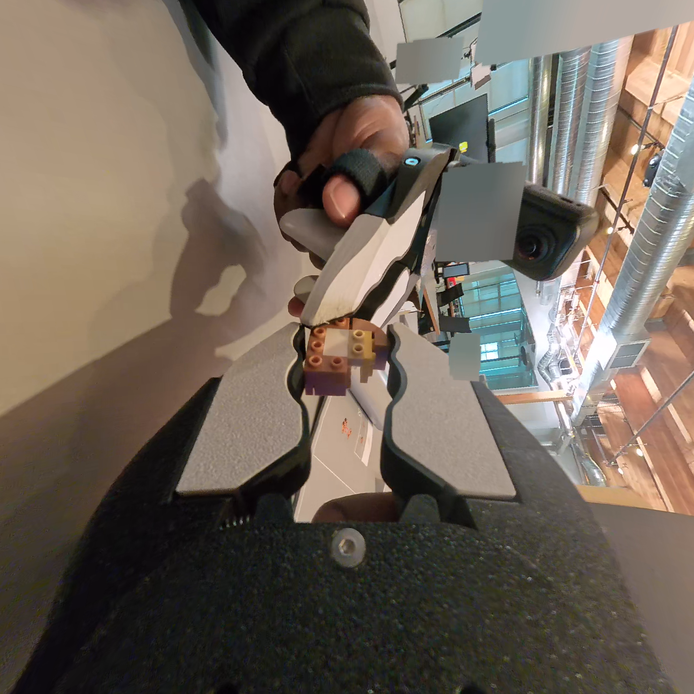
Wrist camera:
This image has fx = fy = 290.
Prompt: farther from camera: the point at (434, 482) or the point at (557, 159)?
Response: point at (557, 159)

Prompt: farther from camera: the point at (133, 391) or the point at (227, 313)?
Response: point at (227, 313)

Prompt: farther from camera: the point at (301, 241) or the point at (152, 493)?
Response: point at (301, 241)

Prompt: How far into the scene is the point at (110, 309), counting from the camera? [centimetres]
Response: 12.8

